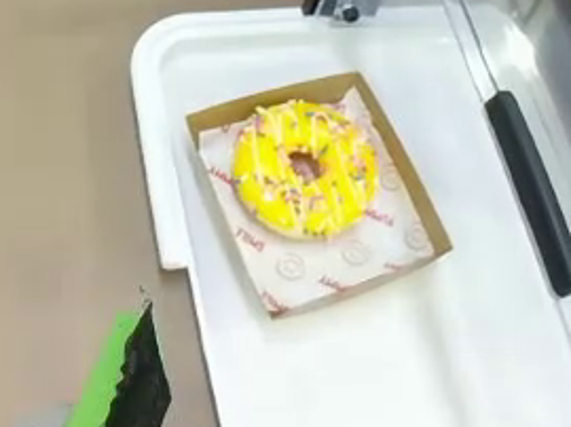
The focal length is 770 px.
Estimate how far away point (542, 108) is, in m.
0.367
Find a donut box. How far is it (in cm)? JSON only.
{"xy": [398, 237], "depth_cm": 49.6}
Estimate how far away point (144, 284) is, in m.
0.447
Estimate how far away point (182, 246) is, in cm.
43.9
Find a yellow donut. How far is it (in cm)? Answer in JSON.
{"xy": [303, 168], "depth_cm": 49.4}
